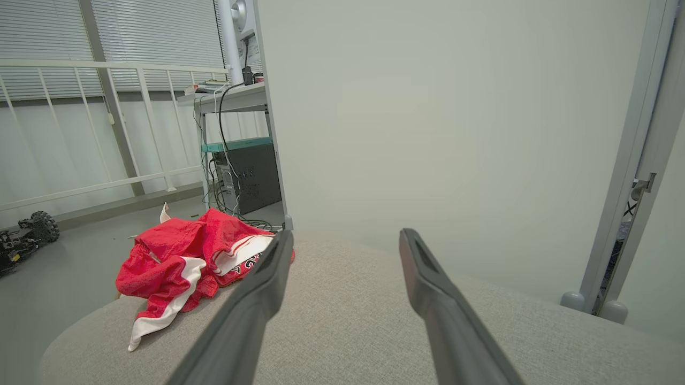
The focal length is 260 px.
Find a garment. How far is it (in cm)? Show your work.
Position in the image: (182, 246)
Edges: (156, 226), (204, 297)
Size in pixels = √((204 − 156)² + (297 − 226)²) = 86 px
Physical size ≈ 12.9 cm
Depth = focal length × physical size / size in pixels = 260 × 12.9 / 86 = 39.0 cm
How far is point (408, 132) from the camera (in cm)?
66.5
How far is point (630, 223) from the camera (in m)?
0.446
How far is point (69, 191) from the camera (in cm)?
170.7
